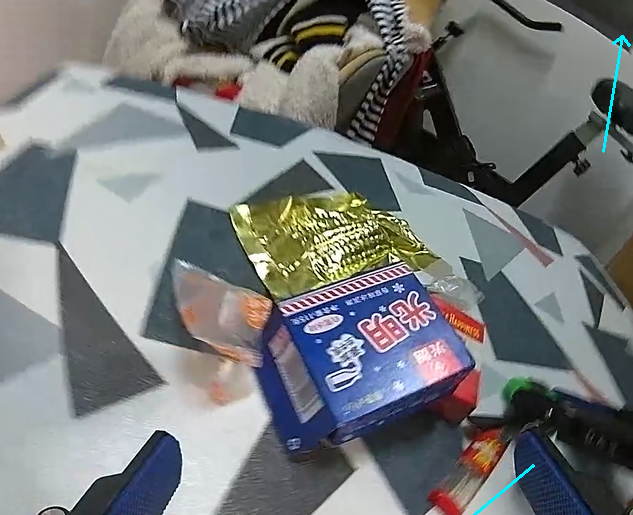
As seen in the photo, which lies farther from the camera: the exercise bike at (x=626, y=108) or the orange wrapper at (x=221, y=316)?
exercise bike
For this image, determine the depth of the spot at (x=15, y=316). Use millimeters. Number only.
194
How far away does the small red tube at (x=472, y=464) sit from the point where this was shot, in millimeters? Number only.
214
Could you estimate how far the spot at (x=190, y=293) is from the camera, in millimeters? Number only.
216
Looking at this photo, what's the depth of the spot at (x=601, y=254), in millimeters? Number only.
1114
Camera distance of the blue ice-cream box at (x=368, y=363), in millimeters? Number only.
199
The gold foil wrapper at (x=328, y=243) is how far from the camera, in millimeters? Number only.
300
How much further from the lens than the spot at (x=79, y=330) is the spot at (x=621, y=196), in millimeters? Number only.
823
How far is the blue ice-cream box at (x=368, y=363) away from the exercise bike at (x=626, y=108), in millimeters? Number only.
987
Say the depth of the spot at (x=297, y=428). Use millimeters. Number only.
195
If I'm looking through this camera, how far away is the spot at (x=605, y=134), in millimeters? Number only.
1022
